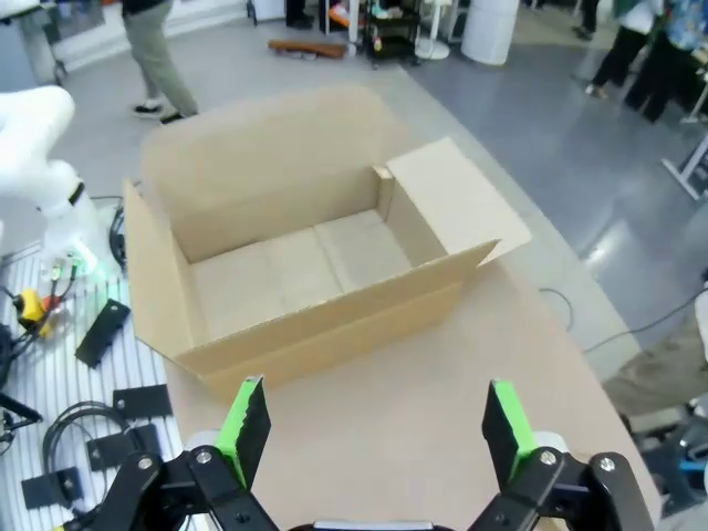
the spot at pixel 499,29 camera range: 8.6 ft.
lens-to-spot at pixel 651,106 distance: 8.5 ft.
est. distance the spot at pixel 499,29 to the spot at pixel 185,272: 10.3 ft.
